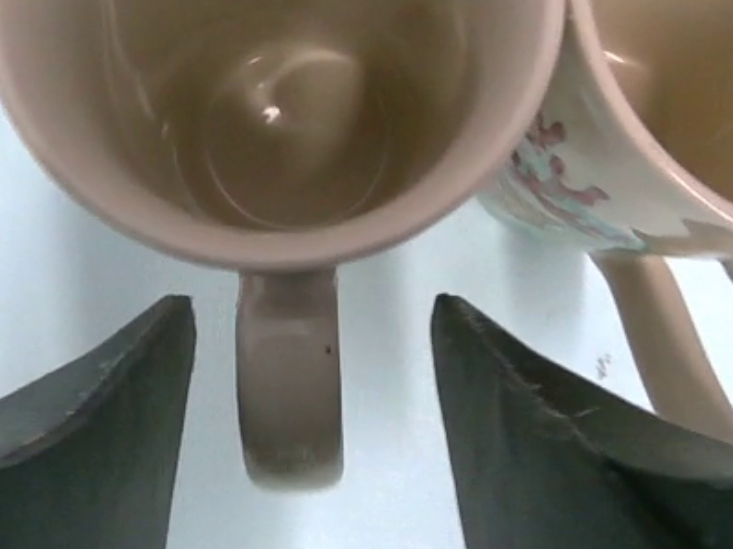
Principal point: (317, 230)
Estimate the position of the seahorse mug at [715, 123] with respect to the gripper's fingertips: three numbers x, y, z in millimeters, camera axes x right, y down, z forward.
113, -47, 50
